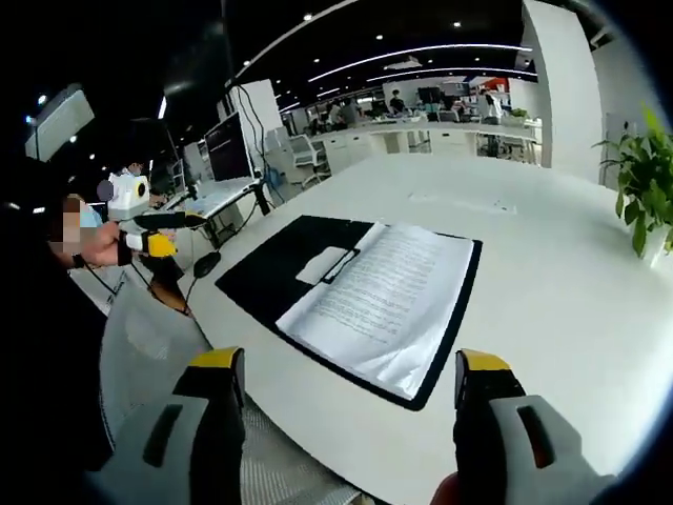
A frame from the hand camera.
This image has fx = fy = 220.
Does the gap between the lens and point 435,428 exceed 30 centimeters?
Nope.
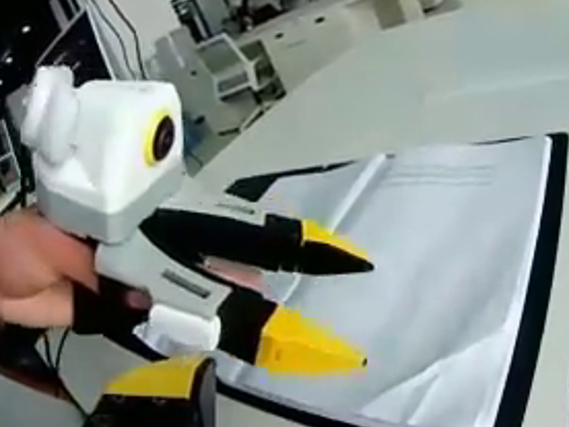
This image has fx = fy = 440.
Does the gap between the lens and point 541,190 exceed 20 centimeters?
Yep.
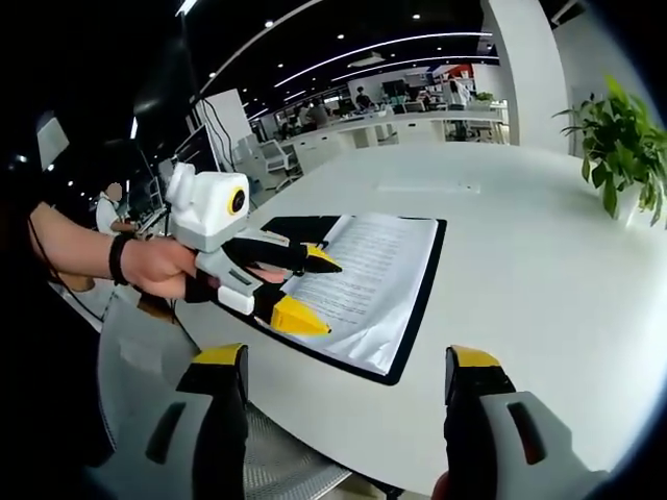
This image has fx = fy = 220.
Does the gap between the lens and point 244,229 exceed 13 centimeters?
Yep.
